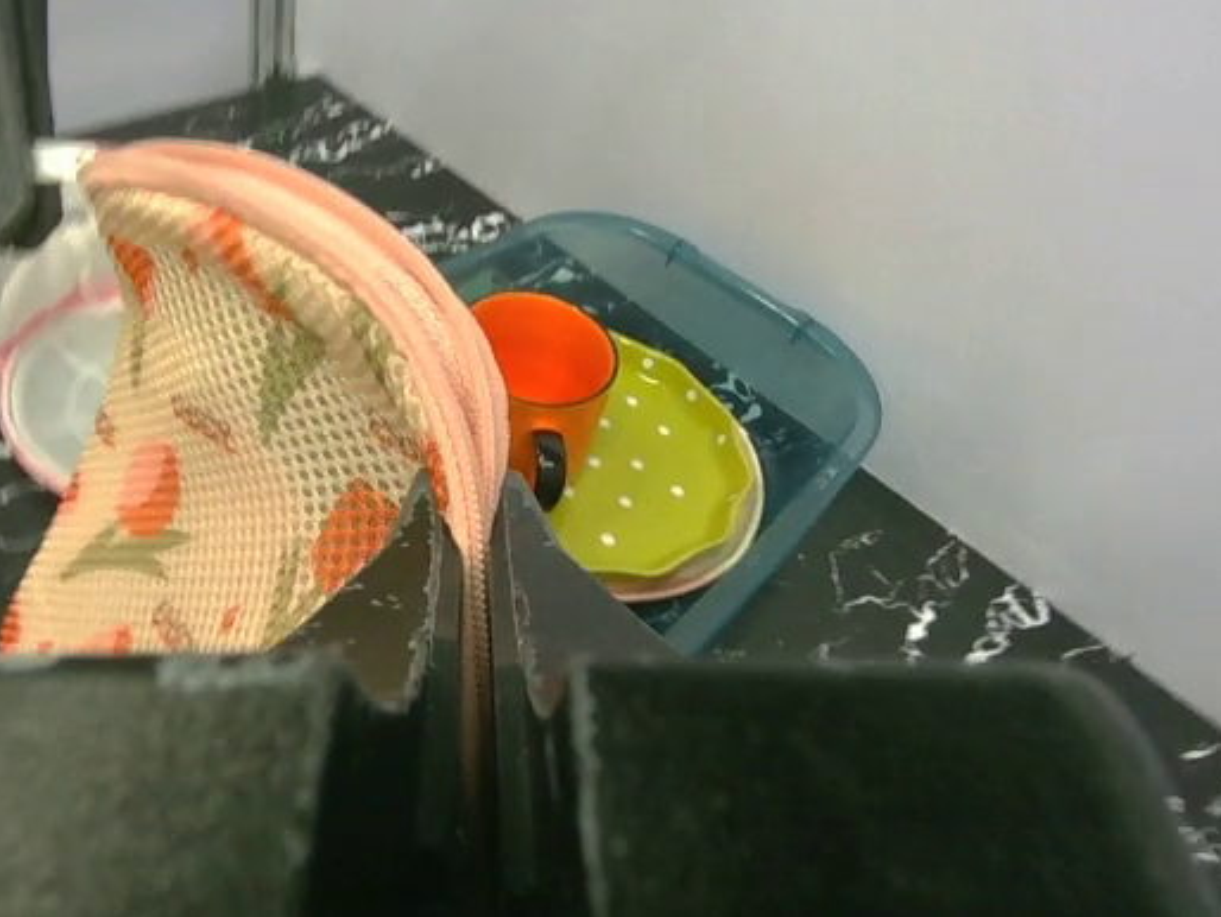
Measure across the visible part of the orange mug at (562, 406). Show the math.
Physical size ~ 10.0 cm
Opposite edges: (536, 294), (579, 474)
Size in pixels = sqrt((579 - 536)**2 + (474 - 294)**2) = 185 px
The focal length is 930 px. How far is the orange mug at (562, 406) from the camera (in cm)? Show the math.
Distance = focal length * physical size / size in pixels = 930 * 10.0 / 185 = 50.3 cm
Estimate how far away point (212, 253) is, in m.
0.158
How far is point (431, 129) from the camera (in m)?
0.799
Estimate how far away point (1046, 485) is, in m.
0.533
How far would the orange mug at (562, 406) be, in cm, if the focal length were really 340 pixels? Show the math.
Distance = focal length * physical size / size in pixels = 340 * 10.0 / 185 = 18.4 cm
